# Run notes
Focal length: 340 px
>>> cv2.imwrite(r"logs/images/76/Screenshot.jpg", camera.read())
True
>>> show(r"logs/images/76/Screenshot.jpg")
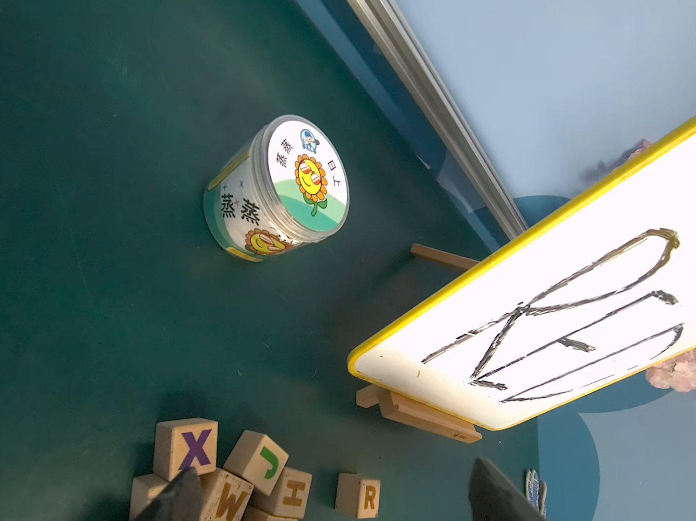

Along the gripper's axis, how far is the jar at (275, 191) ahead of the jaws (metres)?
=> 0.151m
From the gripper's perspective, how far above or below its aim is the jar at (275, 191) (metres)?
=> 0.038m up
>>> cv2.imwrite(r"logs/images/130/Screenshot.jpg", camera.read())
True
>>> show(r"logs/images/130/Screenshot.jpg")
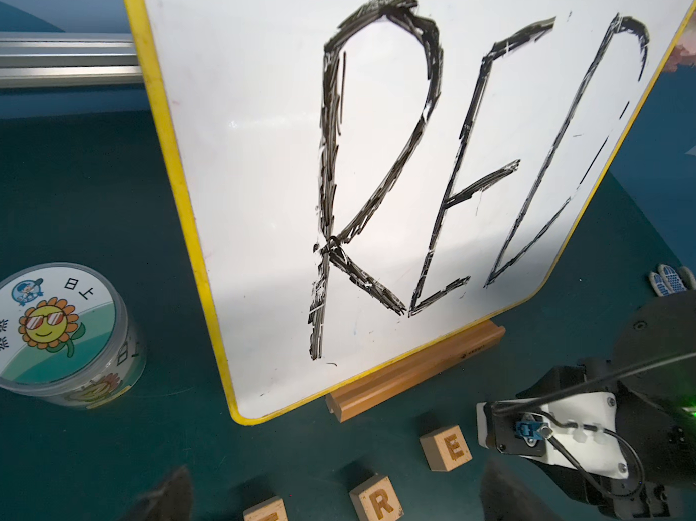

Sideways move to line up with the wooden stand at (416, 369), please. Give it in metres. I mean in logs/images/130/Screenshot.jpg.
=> 0.073m to the right
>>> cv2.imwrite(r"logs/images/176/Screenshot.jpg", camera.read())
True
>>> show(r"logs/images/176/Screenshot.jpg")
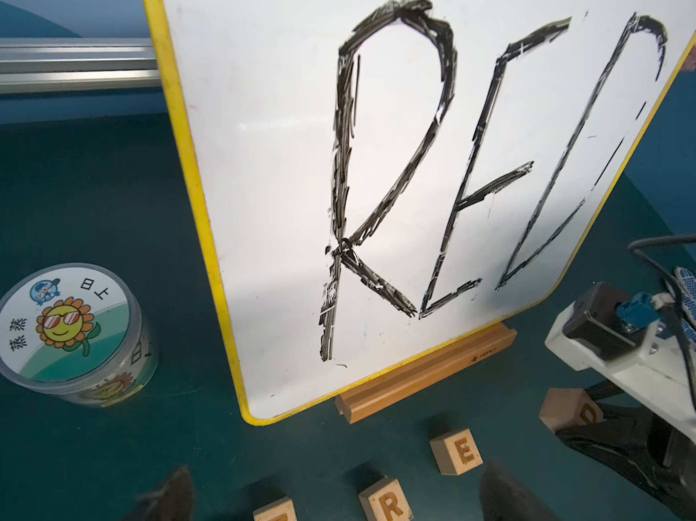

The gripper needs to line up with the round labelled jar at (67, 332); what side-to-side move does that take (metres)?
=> 0.172m to the left
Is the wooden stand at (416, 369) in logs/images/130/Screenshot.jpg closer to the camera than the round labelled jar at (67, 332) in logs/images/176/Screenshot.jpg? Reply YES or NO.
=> NO
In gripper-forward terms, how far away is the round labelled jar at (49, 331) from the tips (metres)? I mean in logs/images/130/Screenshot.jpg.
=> 0.114m
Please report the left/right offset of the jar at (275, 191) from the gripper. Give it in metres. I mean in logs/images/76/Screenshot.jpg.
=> 0.036m to the left
